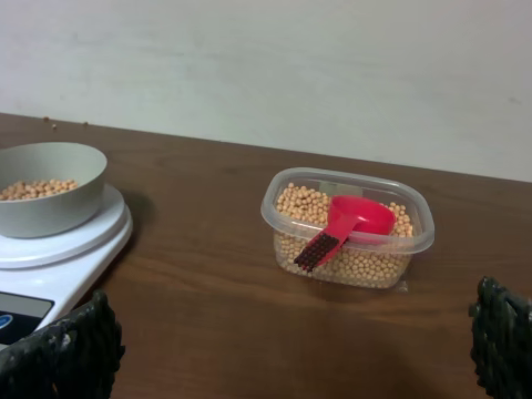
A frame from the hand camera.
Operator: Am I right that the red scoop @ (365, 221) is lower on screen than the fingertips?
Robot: No.
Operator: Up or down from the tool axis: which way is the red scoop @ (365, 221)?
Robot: Down.
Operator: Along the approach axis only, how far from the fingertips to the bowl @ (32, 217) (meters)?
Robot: 0.184 meters.
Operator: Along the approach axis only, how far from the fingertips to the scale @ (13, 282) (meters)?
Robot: 0.162 meters.
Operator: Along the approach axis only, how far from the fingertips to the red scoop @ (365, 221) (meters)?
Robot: 0.211 meters.
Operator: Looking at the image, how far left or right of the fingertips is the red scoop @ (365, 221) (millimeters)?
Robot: Right by 68 millimeters.
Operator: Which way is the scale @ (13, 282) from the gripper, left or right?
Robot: Left.
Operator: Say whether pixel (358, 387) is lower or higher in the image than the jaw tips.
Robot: Lower.
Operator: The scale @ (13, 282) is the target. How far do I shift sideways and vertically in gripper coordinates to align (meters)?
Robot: Left by 0.224 meters, down by 0.112 meters.
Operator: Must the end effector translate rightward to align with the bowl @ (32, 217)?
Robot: No.
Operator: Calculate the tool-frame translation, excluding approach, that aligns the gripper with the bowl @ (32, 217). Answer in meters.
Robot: Left by 0.209 meters, down by 0.065 meters.
